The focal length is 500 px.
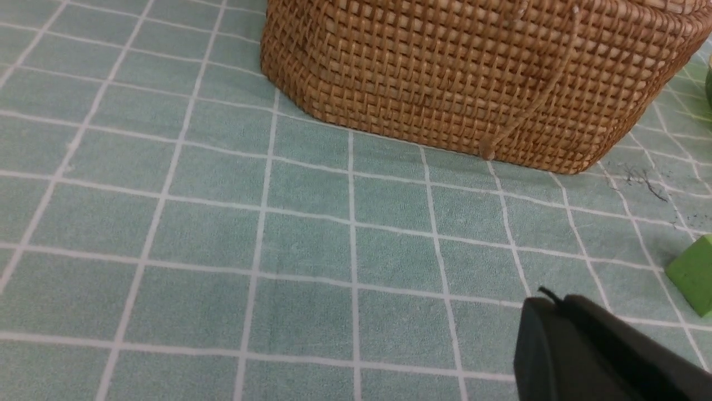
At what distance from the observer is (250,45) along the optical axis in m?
0.38

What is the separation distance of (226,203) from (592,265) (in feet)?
0.75

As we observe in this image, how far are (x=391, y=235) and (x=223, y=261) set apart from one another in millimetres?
96

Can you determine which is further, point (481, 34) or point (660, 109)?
point (660, 109)

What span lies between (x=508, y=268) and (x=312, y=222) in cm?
11.9

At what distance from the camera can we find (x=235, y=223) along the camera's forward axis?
0.26 m

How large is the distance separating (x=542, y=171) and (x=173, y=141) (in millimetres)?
260

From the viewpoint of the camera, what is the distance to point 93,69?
31.5 cm

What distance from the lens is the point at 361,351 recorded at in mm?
231

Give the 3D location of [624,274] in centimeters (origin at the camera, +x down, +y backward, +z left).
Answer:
(4.3, -32.5, -17.0)

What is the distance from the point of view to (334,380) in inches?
8.58

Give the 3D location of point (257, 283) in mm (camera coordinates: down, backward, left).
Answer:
(37, -241, 49)

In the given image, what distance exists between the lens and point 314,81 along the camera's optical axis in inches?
12.65

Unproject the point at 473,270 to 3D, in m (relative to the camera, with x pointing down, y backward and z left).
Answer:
(0.037, -0.288, -0.065)

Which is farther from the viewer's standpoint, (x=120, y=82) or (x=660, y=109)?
(x=660, y=109)

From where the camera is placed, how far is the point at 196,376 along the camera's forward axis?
202 mm

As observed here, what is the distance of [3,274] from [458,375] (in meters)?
0.20

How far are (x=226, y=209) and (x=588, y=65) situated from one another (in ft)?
0.74

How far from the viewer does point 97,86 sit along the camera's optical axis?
0.31 m

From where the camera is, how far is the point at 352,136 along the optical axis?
13.45 inches

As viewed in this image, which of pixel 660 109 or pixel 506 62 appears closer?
pixel 506 62
